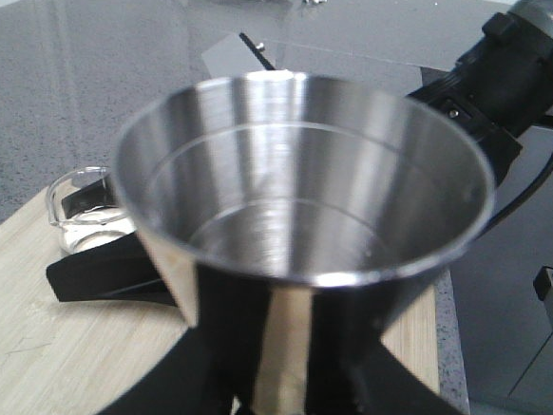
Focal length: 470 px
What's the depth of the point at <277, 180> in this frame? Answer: around 11.7 cm
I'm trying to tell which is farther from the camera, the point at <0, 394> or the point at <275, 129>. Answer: the point at <0, 394>
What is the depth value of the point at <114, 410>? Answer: around 6.2 cm
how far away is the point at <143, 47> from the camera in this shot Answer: around 64.5 cm
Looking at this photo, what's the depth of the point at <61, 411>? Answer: around 22.0 cm
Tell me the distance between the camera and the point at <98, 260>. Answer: around 23.8 cm
